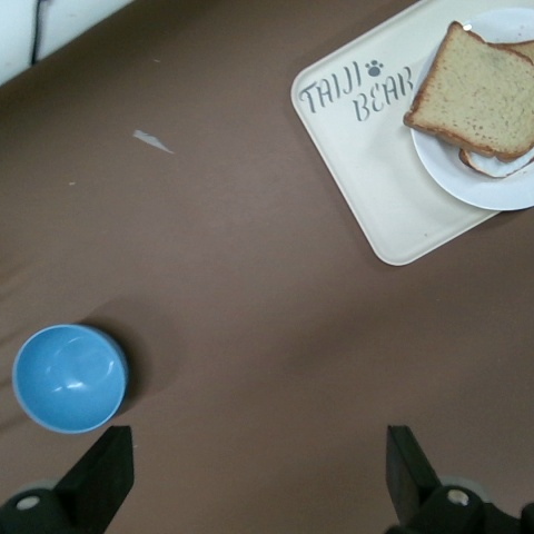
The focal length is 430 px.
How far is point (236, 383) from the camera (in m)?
0.558
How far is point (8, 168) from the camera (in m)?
0.539
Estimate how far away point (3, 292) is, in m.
0.553
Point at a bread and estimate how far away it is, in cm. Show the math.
Position in the image: (483, 99)
Edge pixels: (463, 149), (512, 50)
Span in pixels = √((512 − 463)² + (149 − 50)²) = 110 px
True span ≈ 11.4 cm
Distance = focal length × true span / span in pixels = 430 × 11.4 / 110 = 44.6 cm
